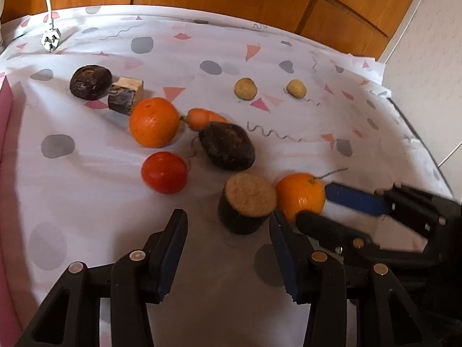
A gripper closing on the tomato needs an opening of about 3.0 cm.
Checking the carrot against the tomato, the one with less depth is the tomato.
